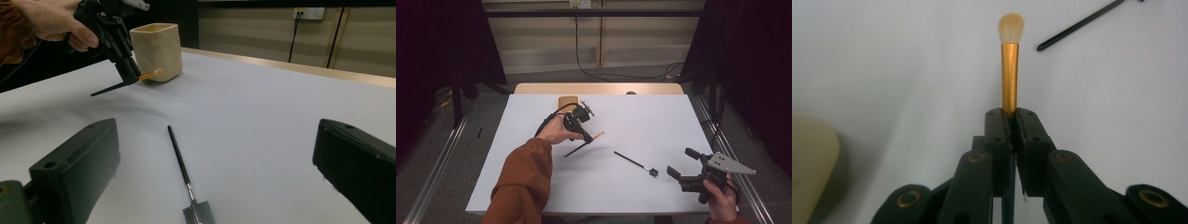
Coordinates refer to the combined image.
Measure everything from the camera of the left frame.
**Question:** From the camera's point of view, how much farther is the spot at (85, 72) than the cream cup located at (156, 50)? Use m. Leave out the unit.
**Answer:** 0.155

**Question:** Compute the depth of the spot at (275, 134) in camera coordinates. Use m. Leave out the unit.
**Answer:** 0.273

**Question:** Give me the depth of the spot at (321, 9). Use m. Leave out the unit.
**Answer:** 1.190

**Question:** What distance separates the spot at (369, 62) from the camera? Use m. Leave out the unit.
**Answer:** 1.199

**Question:** Say the depth of the spot at (72, 120). Use m. Leave out the unit.
**Answer:** 0.348

**Question:** Compare the depth of the spot at (349, 33) and the spot at (60, 15). Which is farther?
**Answer:** spot at (349, 33)

**Question:** How far would I have to move to get from the cream cup located at (156, 50) to the spot at (72, 120) in a straight line? Use m. Leave out the unit.
**Answer:** 0.200

